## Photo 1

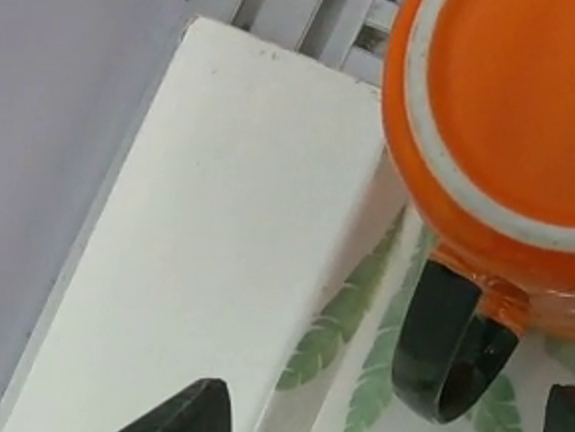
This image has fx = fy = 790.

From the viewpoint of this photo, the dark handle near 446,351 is 15.5 cm away.
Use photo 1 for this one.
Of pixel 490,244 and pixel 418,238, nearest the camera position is pixel 490,244.
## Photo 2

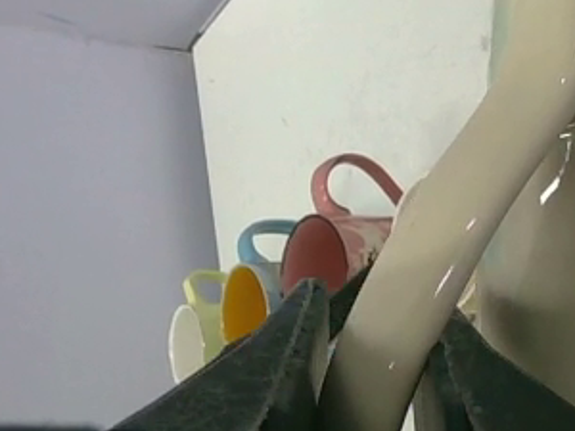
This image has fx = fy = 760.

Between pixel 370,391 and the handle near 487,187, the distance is 3.3 cm.
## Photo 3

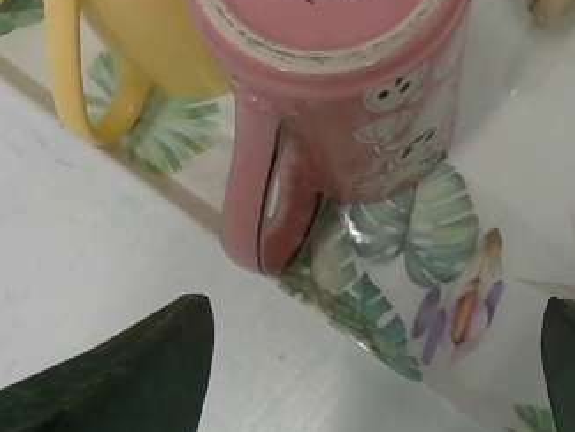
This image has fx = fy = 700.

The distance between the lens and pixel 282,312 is 29.4 cm.
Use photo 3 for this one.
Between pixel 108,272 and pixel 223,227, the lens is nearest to pixel 223,227.
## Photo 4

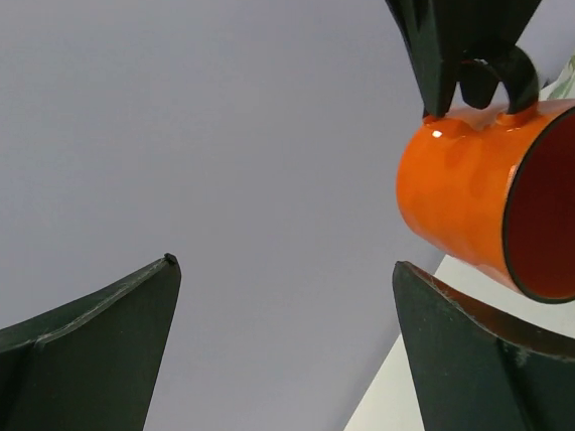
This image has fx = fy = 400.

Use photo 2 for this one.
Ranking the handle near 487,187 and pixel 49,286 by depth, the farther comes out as pixel 49,286.
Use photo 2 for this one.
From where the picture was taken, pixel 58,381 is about 82.4 cm away.
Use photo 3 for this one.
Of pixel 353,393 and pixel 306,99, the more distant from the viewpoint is pixel 353,393.
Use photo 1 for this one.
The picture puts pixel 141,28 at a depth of 26.6 cm.
